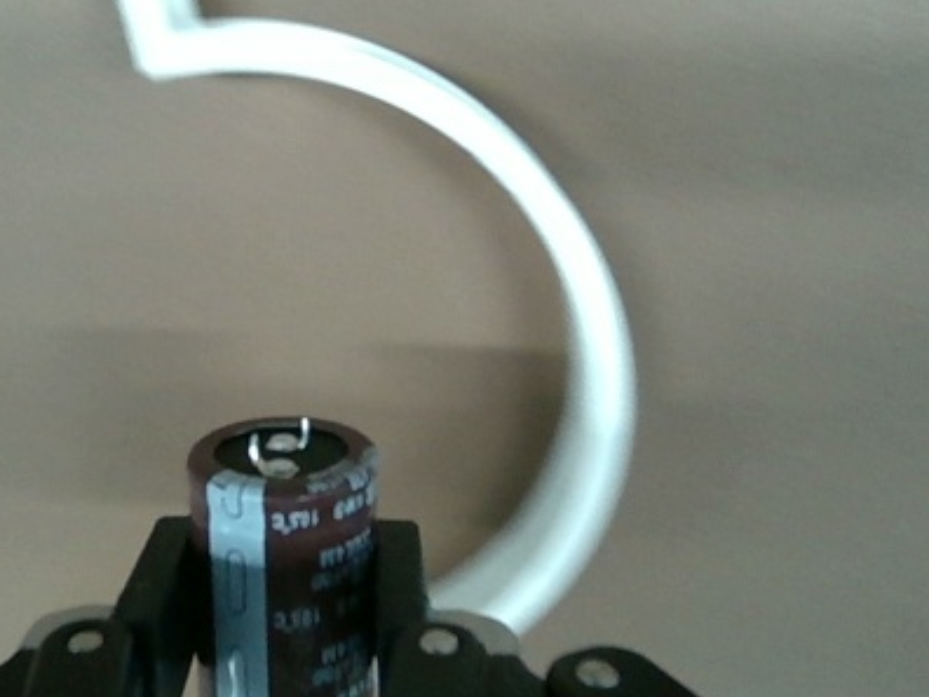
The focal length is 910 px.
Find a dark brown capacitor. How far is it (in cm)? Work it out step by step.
Location: (287, 590)
Edge pixels: (209, 589), (374, 589)
Apparent span = 374 - 209 = 165 px
True span: about 2.5 cm
Distance = focal length * true span / apparent span = 910 * 2.5 / 165 = 13.8 cm
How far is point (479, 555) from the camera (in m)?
0.231
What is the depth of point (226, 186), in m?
0.213
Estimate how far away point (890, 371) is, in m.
0.209
